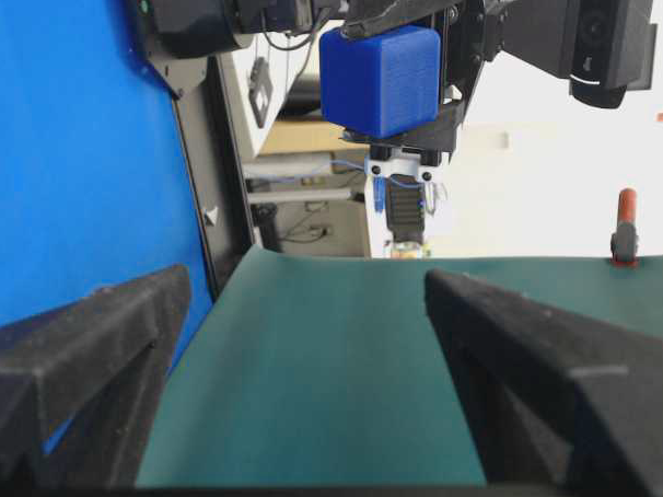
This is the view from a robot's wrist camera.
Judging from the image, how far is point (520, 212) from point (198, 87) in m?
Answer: 2.27
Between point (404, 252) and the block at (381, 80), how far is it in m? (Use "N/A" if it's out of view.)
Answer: 2.41
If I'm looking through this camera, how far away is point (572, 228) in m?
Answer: 2.92
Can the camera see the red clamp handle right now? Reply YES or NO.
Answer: YES
